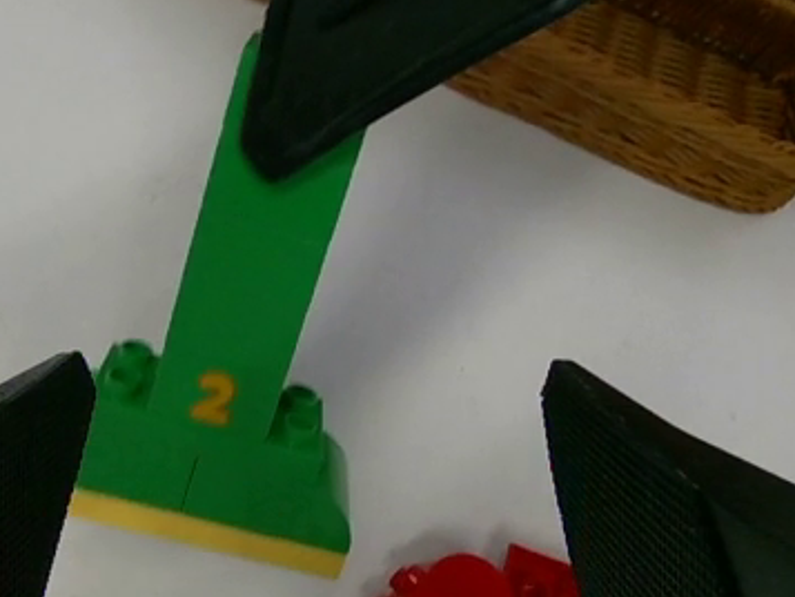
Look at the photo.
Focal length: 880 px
### The green lego at (219, 457) sits toward which compass direction, west or east, if this photo was taken with the camera level and looking north? Answer in JSON.
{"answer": "west"}

### To fix the centring error on the green lego at (219, 457), should the camera be rotated right or left? Answer in JSON.
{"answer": "left"}

